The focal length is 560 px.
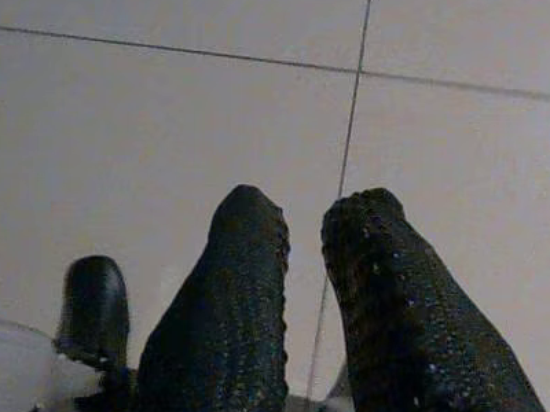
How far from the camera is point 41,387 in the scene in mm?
440

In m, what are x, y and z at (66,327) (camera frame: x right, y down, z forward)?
(-0.227, 0.132, 0.608)

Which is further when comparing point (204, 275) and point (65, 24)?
point (65, 24)

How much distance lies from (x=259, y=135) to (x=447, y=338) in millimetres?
603

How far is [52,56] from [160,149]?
18.7 cm

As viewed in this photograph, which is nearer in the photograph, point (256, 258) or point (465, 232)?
point (256, 258)

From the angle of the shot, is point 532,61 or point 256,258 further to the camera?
point 532,61

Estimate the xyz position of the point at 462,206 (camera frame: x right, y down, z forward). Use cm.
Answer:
(21.4, 0.0, 63.2)

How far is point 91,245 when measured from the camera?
2.200 ft

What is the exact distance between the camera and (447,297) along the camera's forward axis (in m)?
0.071

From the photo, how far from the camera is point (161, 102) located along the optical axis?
2.197 feet

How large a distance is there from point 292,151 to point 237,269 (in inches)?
23.05

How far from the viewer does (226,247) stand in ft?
0.253

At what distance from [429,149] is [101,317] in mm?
415

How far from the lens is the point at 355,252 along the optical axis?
0.084 m

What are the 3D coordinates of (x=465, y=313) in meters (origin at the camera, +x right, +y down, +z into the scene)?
(0.024, 0.013, 0.070)

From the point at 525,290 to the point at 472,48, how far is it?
28.5 cm

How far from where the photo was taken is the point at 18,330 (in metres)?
0.417

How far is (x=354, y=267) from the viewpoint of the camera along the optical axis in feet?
0.273

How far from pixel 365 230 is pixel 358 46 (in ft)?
1.983

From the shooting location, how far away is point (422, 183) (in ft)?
2.083
